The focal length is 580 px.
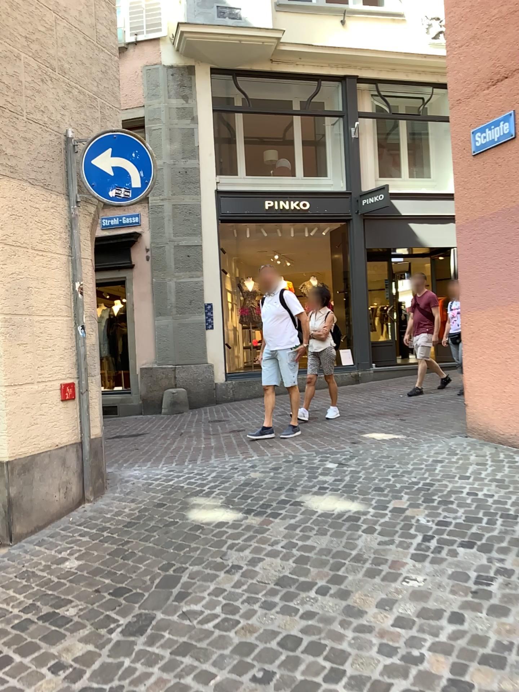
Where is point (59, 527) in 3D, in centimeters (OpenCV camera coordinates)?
(-131, 119, 376)

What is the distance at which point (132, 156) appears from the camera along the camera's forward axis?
4.22m

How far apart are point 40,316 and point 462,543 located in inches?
115

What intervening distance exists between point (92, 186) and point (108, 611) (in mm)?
2881

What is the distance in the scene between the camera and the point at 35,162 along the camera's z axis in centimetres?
390

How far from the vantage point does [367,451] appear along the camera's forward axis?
4664mm

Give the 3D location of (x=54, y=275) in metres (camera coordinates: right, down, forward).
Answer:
(-1.43, -0.47, 4.00)

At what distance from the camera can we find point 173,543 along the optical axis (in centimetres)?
338

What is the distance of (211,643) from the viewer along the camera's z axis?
7.77 ft

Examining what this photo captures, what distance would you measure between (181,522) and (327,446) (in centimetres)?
167

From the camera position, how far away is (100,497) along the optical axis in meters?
4.30

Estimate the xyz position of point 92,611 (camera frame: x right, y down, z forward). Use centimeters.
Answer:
(-79, 125, 272)

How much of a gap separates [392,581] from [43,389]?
2505 millimetres

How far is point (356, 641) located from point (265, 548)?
0.97 m

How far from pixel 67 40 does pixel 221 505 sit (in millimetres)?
3606

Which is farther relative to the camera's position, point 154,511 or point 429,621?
point 154,511

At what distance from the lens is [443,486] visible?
376cm

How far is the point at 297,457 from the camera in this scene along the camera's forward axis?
186 inches

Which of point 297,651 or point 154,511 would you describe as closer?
point 297,651

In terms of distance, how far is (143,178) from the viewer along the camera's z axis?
4258 millimetres
